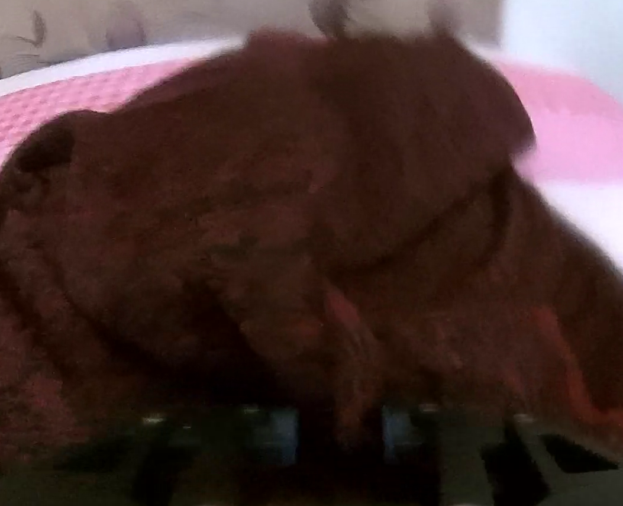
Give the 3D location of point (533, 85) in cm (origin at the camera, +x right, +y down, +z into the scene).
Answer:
(30.3, -23.9, 52.7)

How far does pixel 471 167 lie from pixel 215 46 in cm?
44.1

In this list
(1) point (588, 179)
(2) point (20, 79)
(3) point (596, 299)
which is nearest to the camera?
(3) point (596, 299)

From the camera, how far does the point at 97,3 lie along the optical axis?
48.2 cm

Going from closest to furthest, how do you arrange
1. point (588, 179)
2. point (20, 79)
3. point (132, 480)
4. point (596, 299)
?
point (132, 480) < point (596, 299) < point (588, 179) < point (20, 79)

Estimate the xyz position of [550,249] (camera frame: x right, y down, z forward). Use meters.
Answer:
(0.129, -0.003, 0.214)

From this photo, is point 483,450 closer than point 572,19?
Yes

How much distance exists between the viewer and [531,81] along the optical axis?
535mm

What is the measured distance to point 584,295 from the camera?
0.189m

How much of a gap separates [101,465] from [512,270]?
0.641 feet

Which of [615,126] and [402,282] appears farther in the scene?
[615,126]

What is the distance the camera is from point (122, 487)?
0.203 feet

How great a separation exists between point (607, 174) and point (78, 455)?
18.87 inches

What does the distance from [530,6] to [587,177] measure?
34.0cm

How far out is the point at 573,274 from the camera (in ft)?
0.657

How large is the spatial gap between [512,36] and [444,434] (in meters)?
0.660

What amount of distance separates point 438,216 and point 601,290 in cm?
9.4

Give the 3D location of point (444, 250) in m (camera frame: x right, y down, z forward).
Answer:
(0.066, -0.002, 0.212)

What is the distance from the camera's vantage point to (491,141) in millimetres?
275

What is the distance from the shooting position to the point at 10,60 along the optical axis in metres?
0.509

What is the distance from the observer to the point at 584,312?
18.3cm

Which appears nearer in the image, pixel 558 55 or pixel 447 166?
pixel 447 166

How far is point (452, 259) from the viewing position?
20.9 cm
